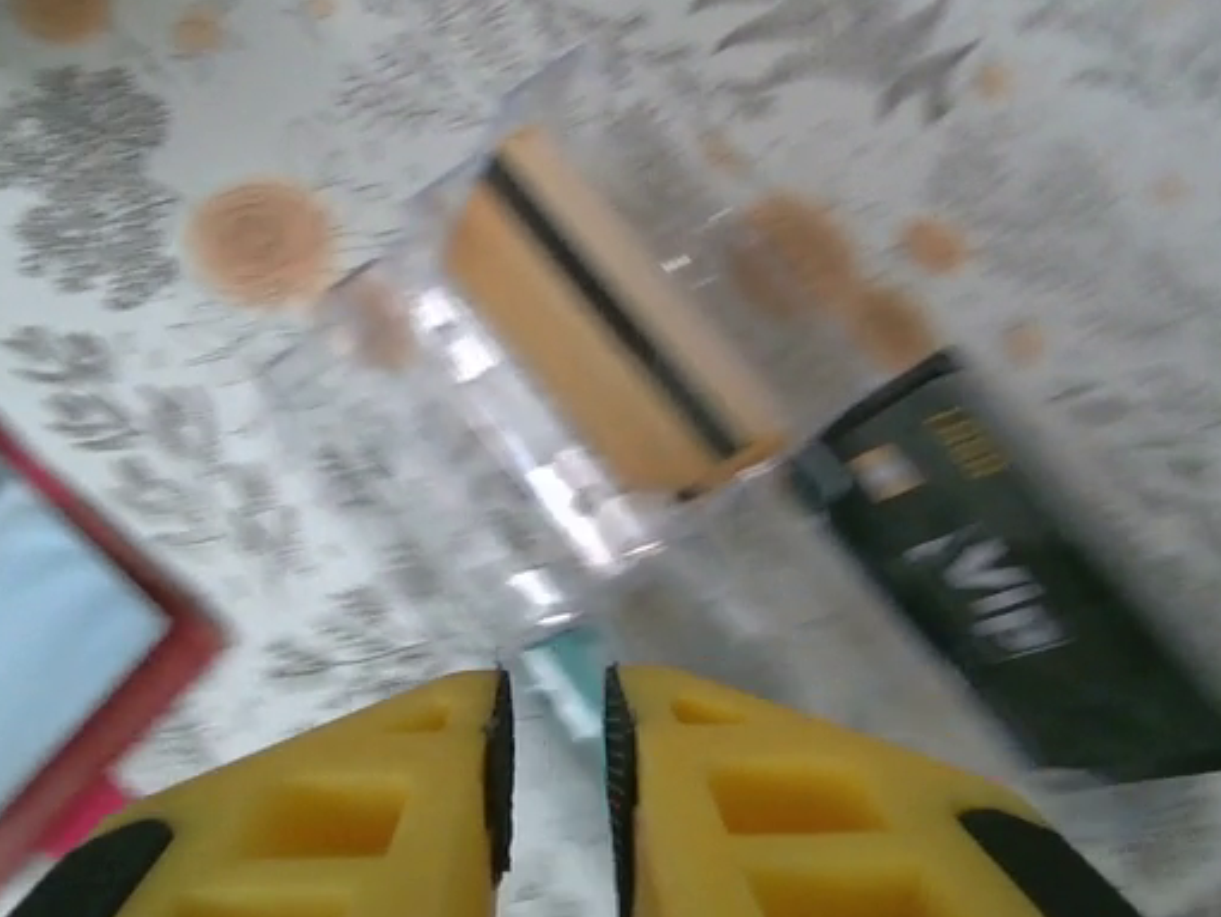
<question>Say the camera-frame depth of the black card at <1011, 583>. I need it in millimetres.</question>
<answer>About 189 mm</answer>
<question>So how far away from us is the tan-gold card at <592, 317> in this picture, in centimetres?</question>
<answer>About 21 cm</answer>
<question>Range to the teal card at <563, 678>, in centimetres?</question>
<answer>About 23 cm</answer>
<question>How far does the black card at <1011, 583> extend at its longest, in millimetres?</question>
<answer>About 94 mm</answer>
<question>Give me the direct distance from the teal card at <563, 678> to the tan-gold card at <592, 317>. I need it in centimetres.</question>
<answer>About 9 cm</answer>
